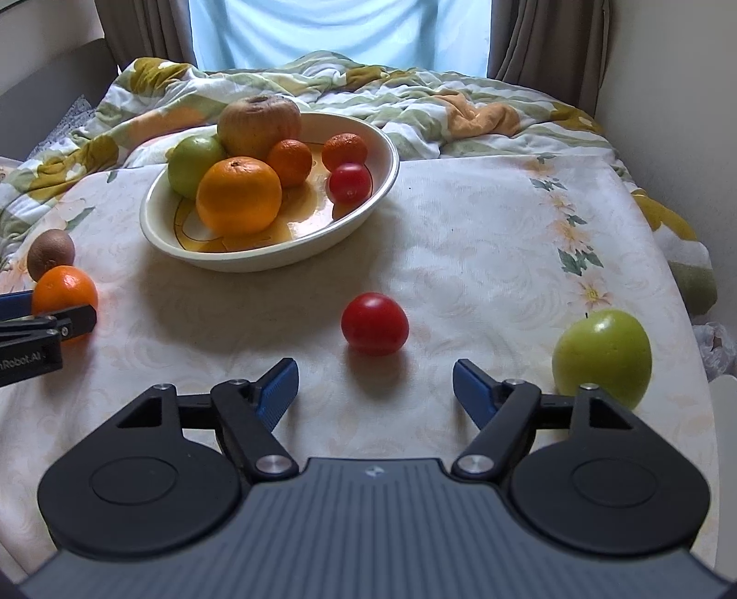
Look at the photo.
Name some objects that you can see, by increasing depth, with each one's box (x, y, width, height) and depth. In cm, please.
- green apple: [552, 309, 100, 101]; 11.9 cm
- red tomato: [341, 293, 68, 63]; 16.1 cm
- large orange fruit: [195, 157, 87, 80]; 19.2 cm
- white bowl: [140, 112, 259, 160]; 21.9 cm
- green apple: [167, 135, 61, 65]; 22.1 cm
- red tomato: [328, 163, 44, 41]; 22.8 cm
- large orange fruit: [266, 139, 47, 49]; 23.7 cm
- large orange fruit: [321, 133, 47, 39]; 24.5 cm
- floral blanket: [0, 52, 716, 263]; 65.3 cm
- gray curtain: [487, 0, 122, 114]; 90.6 cm

